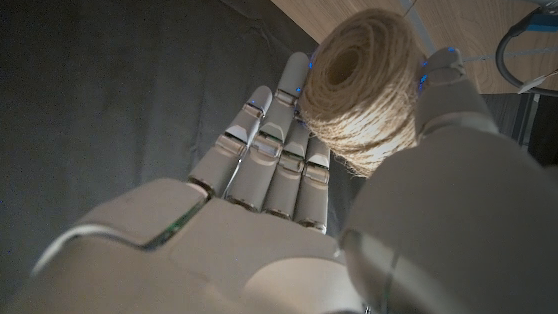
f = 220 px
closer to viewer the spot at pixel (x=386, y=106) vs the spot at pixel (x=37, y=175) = The spot at pixel (x=386, y=106)
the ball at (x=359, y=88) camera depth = 10.0 centimetres
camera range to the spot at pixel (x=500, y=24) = 41.2 centimetres
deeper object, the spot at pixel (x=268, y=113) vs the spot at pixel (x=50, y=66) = The spot at pixel (x=50, y=66)
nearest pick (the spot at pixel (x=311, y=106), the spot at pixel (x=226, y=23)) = The spot at pixel (x=311, y=106)
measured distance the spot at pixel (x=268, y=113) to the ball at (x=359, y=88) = 4.8 centimetres
